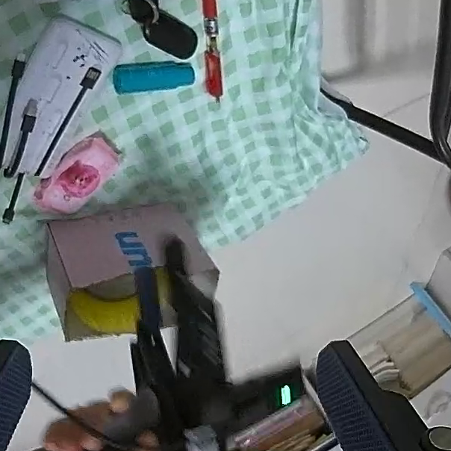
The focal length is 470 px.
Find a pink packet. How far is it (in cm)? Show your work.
Pixel: (77, 174)
Opposite edges: (60, 161), (94, 193)
Apparent size = sqrt((94 - 60)^2 + (193 - 161)^2) = 47 px
Physical size: about 4.2 cm
Depth = focal length * physical size / apparent size = 470 * 4.2 / 47 = 42.0 cm
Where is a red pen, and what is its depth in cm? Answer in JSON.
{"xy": [210, 37], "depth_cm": 37.5}
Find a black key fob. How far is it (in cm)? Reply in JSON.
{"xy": [168, 28], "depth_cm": 34.6}
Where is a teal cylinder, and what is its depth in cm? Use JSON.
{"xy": [153, 80], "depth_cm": 37.4}
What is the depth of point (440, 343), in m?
1.048
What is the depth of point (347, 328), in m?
1.085
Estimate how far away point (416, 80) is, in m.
0.549
